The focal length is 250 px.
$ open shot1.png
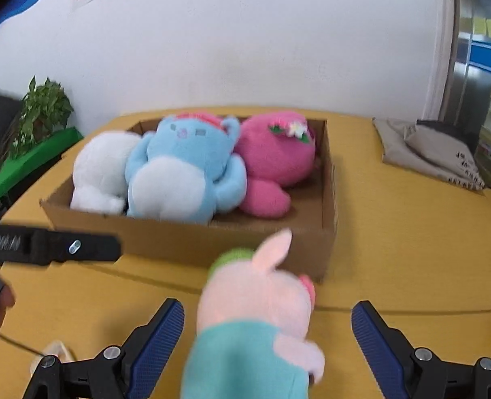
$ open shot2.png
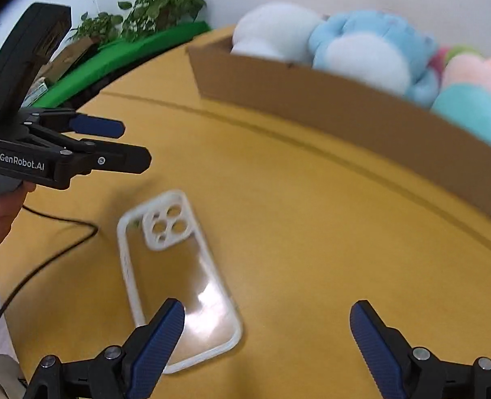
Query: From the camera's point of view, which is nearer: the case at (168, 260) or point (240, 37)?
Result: Looks like the case at (168, 260).
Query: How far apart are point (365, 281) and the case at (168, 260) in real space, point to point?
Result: Around 0.159 metres, point to point.
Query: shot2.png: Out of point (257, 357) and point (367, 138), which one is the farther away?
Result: Point (367, 138) lies farther out.
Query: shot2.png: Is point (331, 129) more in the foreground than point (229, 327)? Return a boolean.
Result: False
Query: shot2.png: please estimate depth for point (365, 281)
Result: The depth is 0.163 metres.
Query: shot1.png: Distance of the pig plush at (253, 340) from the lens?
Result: Roughly 0.141 metres.
